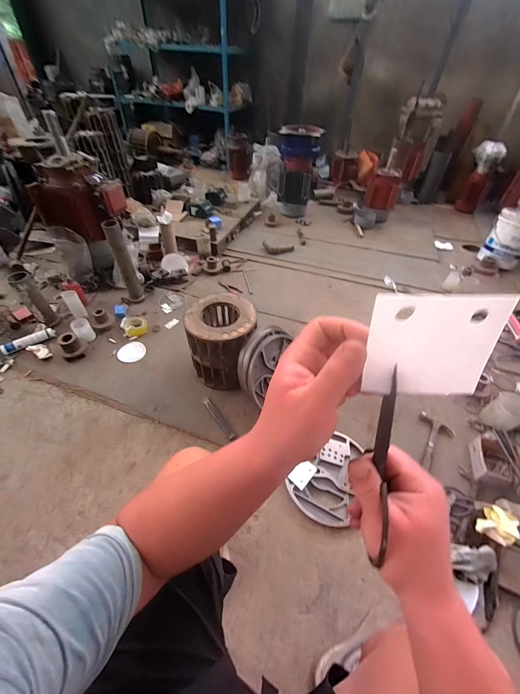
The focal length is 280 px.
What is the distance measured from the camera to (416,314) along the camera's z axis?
20.9cm

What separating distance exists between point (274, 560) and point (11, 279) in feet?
5.30

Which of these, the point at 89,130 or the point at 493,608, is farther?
the point at 89,130

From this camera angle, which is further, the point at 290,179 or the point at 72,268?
the point at 290,179

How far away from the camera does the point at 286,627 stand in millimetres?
784

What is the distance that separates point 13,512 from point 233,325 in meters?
1.00

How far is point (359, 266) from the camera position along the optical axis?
218.4cm

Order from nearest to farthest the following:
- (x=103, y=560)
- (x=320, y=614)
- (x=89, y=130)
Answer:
(x=103, y=560), (x=320, y=614), (x=89, y=130)

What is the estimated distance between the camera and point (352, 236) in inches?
97.43

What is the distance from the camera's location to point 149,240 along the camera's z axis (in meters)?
2.14

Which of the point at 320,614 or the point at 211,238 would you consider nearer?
the point at 320,614

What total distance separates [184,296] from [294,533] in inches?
53.56

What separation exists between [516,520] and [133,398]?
149.1 centimetres

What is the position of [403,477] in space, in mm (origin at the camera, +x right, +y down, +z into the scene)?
(135, 123, 266)

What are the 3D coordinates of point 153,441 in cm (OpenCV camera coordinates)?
(-42.9, 38.1, 114.0)

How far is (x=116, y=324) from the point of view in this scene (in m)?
1.56

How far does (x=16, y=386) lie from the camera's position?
51.37 inches

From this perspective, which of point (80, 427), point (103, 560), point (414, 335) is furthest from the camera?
point (80, 427)

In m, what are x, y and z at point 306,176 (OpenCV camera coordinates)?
(0.403, -1.472, 2.438)

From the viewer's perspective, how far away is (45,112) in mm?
1437

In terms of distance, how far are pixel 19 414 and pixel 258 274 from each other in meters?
1.50

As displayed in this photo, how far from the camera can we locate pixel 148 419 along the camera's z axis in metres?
1.19

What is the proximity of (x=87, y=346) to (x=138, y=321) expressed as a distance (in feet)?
0.90
